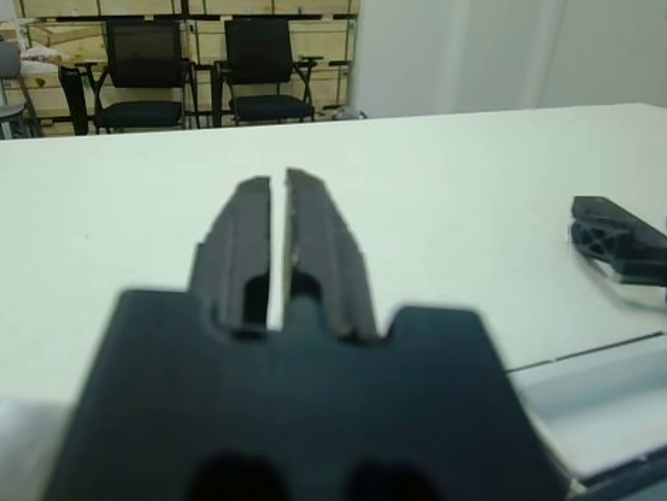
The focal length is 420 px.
The camera is separated from the point at (x=410, y=105) by 2.8 m.
The z-distance from the camera to the point at (x=476, y=67) is 2.8 m.
Of the point at (x=443, y=90) and the point at (x=610, y=417), the shallower in depth is the point at (x=610, y=417).
Of the point at (x=531, y=399) and the point at (x=53, y=54), the one farther from the camera is the point at (x=53, y=54).
The point at (x=285, y=9) sits 2.4 m from the camera.
